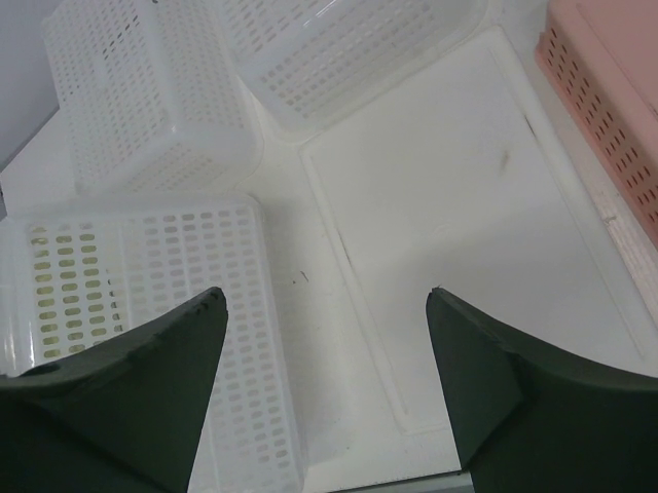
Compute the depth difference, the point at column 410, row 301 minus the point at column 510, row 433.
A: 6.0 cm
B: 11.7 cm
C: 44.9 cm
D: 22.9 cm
D
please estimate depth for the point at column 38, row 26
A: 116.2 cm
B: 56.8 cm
B
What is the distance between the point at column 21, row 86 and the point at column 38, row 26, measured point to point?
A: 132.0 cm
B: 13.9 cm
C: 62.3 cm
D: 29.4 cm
B
